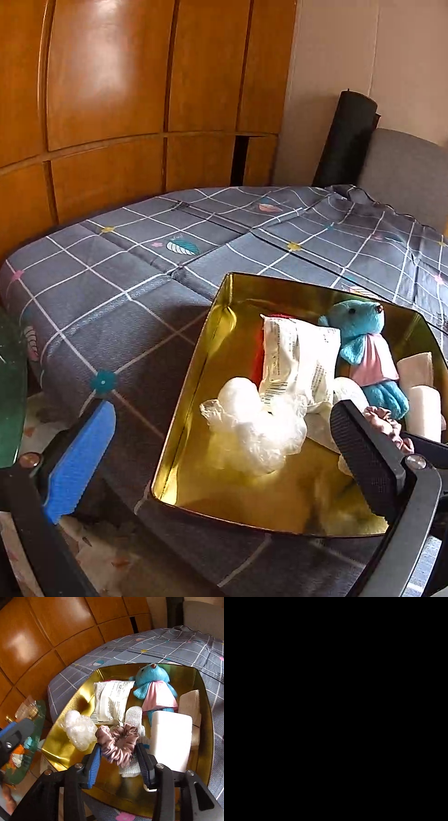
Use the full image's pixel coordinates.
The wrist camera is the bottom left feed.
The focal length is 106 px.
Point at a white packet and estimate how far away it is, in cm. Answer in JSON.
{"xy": [112, 700], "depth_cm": 18.3}
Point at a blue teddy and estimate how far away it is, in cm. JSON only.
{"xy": [152, 683], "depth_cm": 18.5}
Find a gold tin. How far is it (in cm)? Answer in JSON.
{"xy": [205, 700], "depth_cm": 12.8}
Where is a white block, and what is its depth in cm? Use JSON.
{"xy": [171, 736], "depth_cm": 11.2}
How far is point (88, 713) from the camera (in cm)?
26.2
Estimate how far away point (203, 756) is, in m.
0.102
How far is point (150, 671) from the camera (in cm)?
17.4
